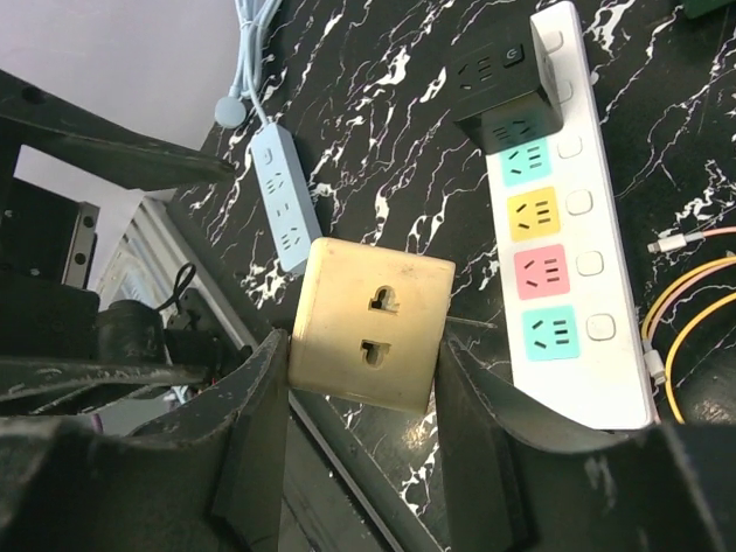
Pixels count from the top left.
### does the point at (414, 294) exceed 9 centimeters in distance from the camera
Yes.

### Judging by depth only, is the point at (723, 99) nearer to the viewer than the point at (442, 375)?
No.

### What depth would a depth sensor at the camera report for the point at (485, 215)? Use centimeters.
37.2

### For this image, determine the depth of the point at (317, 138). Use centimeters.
50.0

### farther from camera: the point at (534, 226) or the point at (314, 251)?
point at (534, 226)

